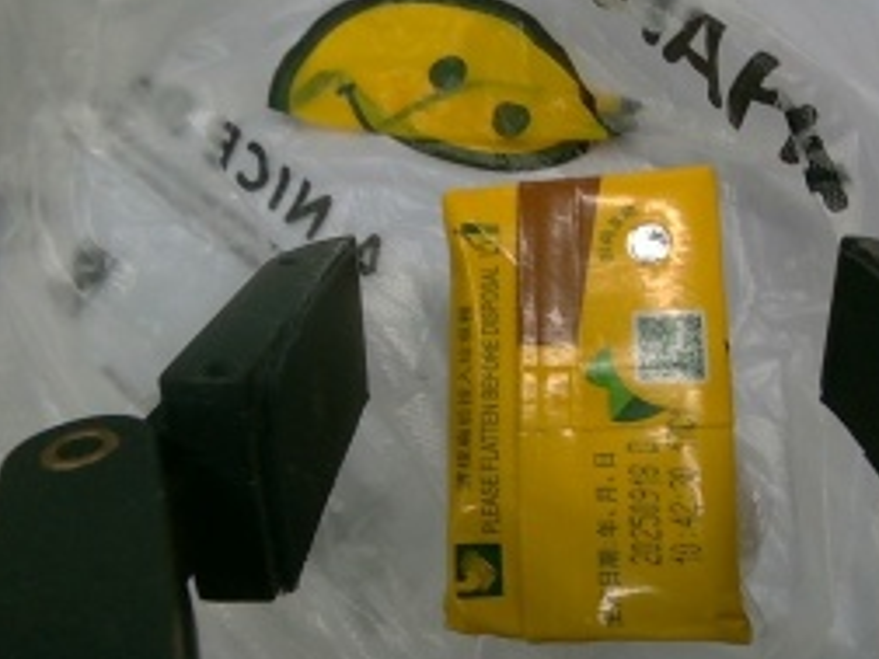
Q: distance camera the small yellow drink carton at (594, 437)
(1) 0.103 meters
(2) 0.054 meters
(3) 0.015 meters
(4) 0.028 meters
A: (1)
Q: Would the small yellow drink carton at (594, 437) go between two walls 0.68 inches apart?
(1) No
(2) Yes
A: (1)
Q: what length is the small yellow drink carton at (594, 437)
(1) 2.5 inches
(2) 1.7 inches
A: (1)
